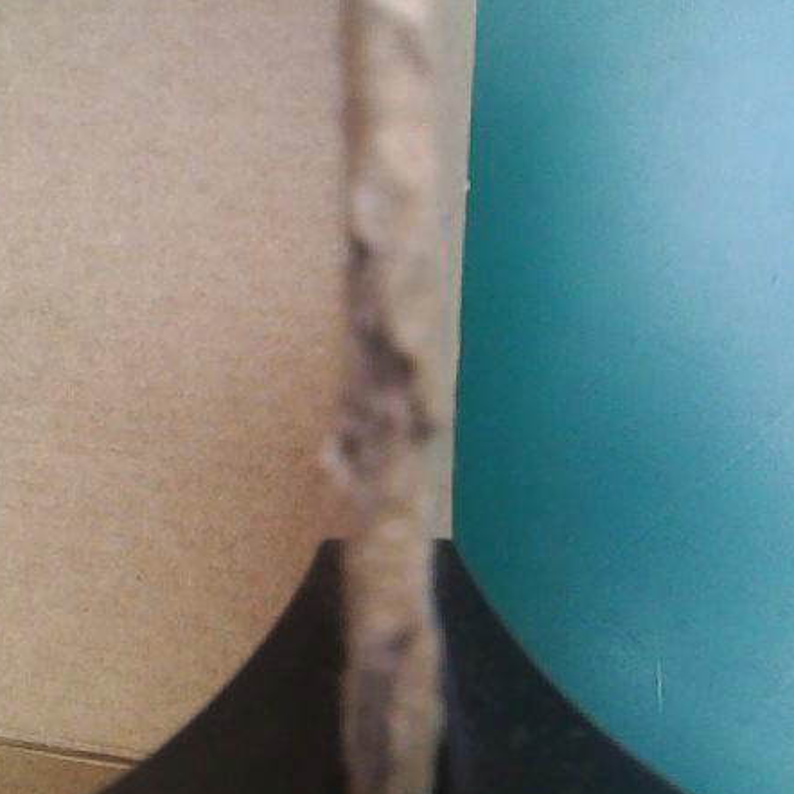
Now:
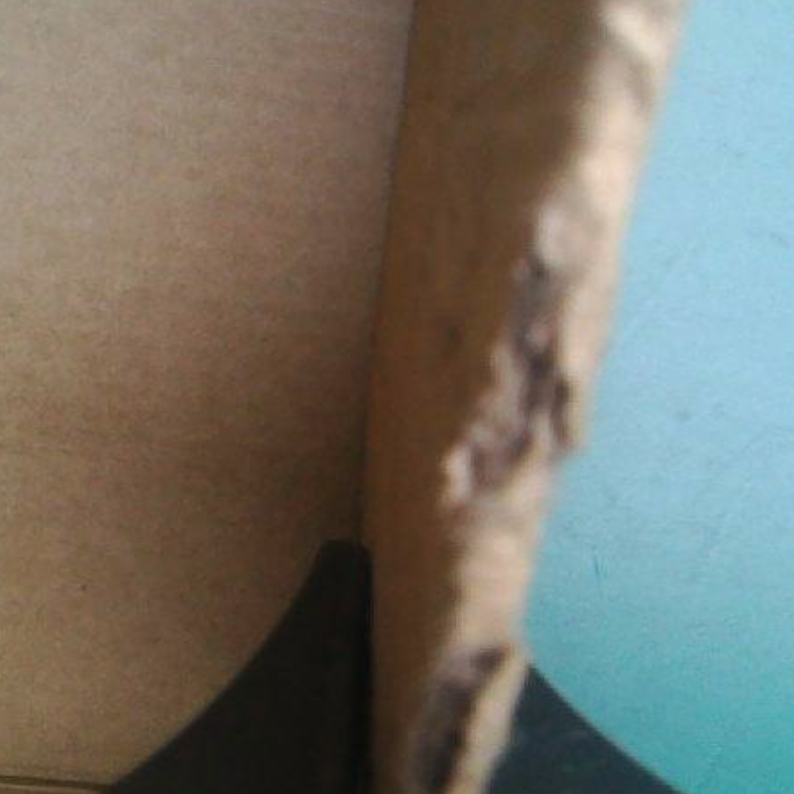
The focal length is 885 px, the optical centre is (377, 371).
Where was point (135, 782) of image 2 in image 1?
on the gripper
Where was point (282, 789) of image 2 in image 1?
on the gripper
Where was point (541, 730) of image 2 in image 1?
on the gripper
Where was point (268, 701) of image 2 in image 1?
on the gripper
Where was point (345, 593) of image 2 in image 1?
on the gripper
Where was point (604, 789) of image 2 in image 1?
on the gripper
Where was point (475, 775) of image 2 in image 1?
on the gripper
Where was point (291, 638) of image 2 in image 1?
on the gripper
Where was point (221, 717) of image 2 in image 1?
on the gripper
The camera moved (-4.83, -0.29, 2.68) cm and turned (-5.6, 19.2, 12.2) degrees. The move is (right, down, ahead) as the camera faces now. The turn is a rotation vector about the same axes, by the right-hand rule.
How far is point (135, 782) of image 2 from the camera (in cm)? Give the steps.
Match in image 1: it moves with the camera, so can't triangulate
Depth by eye ≈ 6.6 cm
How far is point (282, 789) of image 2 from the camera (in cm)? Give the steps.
Match in image 1: it moves with the camera, so can't triangulate
Depth by eye ≈ 6.6 cm
